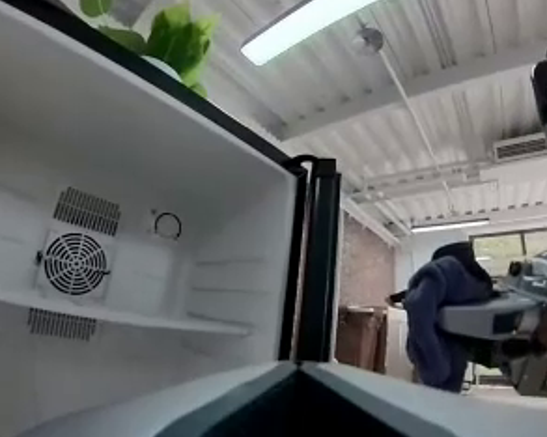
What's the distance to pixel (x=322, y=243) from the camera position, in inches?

Roughly 12.7 in.

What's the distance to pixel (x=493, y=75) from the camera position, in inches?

Roughly 63.5 in.

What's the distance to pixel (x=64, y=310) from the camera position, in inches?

Roughly 7.5 in.

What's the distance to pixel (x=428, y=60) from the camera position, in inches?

Roughly 72.4 in.

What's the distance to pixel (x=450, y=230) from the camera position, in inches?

Roughly 156.6 in.

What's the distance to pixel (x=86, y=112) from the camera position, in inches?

Roughly 10.1 in.

